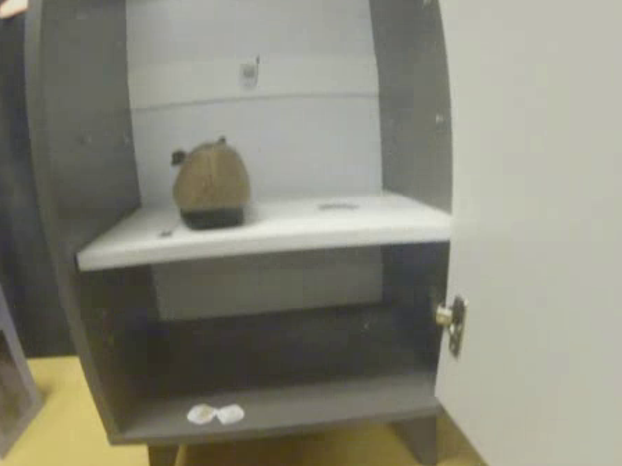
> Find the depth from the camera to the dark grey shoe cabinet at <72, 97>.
about 362 millimetres
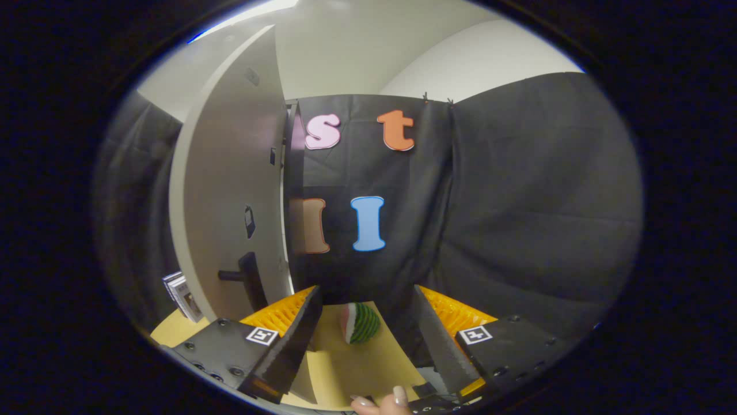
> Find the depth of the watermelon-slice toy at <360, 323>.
about 619 millimetres
